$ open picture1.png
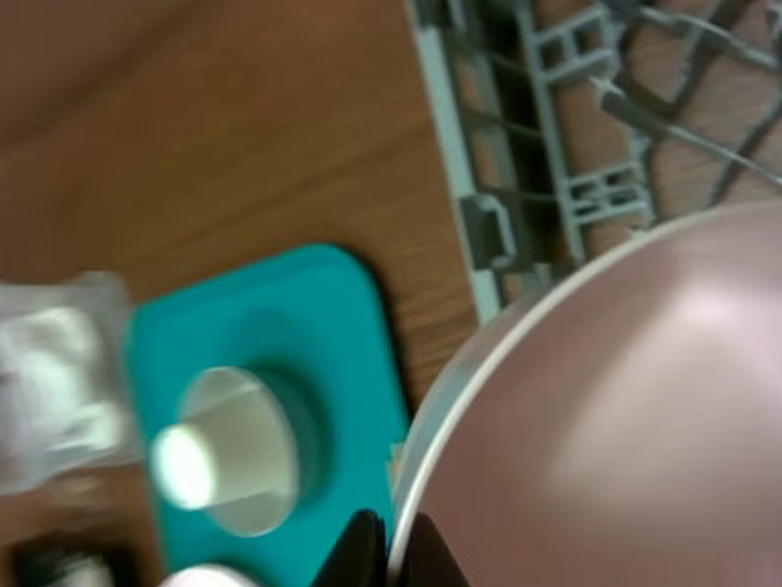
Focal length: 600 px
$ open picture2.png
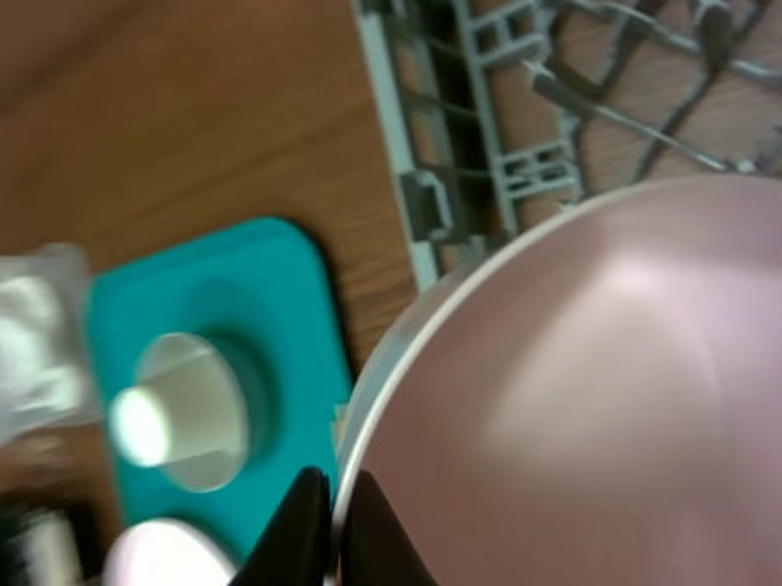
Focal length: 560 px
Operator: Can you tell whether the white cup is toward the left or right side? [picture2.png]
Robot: left
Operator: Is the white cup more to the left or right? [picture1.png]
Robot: left
